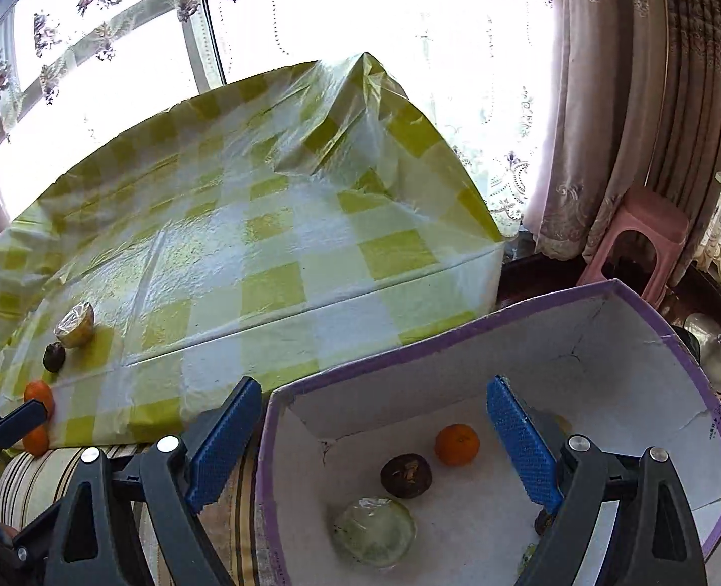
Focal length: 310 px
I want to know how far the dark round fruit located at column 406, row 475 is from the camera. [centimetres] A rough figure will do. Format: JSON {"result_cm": 21}
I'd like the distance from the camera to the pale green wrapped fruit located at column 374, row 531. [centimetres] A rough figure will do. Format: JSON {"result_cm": 18}
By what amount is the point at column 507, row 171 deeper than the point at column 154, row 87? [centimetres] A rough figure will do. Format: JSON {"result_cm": 39}
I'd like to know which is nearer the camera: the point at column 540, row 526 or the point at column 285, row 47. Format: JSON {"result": "point at column 540, row 526"}
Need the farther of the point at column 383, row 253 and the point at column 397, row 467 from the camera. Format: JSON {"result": "point at column 383, row 253"}
